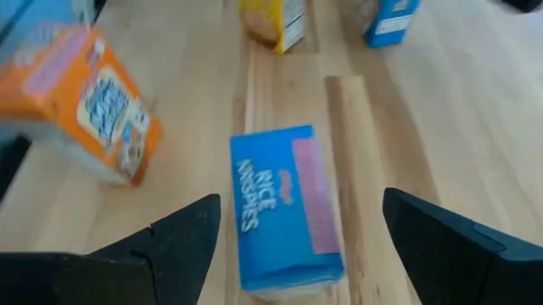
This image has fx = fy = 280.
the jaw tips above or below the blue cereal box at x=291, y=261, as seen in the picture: above
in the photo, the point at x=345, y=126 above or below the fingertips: above
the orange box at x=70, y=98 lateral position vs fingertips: left: 144 millimetres
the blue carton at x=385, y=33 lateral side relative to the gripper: right
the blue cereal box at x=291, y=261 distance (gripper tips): 24 millimetres
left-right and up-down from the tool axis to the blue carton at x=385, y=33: right: 116 millimetres / up: 75 millimetres
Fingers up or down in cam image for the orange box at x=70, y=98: up
